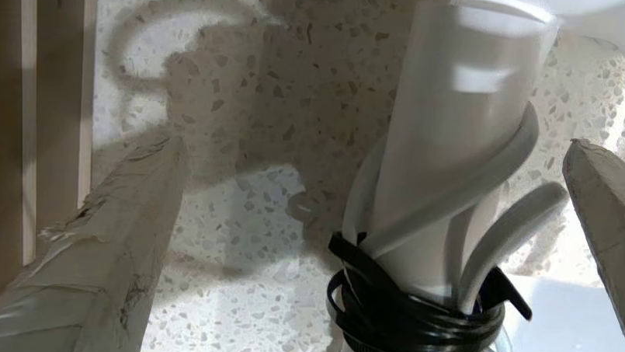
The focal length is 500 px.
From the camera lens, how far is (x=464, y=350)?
151 mm

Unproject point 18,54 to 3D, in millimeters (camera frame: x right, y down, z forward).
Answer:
(-349, -144, 615)

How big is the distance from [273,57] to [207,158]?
4.8 centimetres

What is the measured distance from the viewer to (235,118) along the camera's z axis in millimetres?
203

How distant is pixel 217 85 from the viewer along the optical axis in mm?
200

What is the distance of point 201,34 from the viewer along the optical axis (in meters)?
0.194

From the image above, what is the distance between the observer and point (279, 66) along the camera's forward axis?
0.643ft

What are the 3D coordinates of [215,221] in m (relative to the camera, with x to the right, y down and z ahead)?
(-0.041, 0.020, 0.217)

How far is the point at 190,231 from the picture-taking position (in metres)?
0.221

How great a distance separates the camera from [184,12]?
0.625 ft

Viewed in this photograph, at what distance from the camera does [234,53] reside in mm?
197

